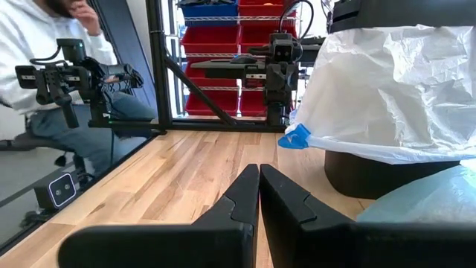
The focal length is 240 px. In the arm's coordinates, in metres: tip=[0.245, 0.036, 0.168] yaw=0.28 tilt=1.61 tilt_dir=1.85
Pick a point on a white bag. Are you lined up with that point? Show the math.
White bag: at (387, 111)
Where the gripper would land if lowered vertically: below the picture
Gap right in the picture ≈ 0.183 m
Gap up in the picture ≈ 0.206 m
Picture right, in the arm's axes = (cos(yaw), sin(yaw)) = (cos(0.28), sin(0.28)) = (0.961, 0.276)
Picture up, in the arm's axes = (-sin(yaw), cos(yaw)) = (-0.276, 0.961)
Move = gap right × picture right + gap up × picture up = 0.183 × (0.961, 0.276) + 0.206 × (-0.276, 0.961) = (0.119, 0.248) m
Goal = tip + move = (0.245, 0.036) + (0.119, 0.248) = (0.364, 0.284) m
Distance to move = √(0.119² + 0.248²) = 0.275 m
Lined up (within 0.02 m)? 0.275 ≥ 0.02, so no
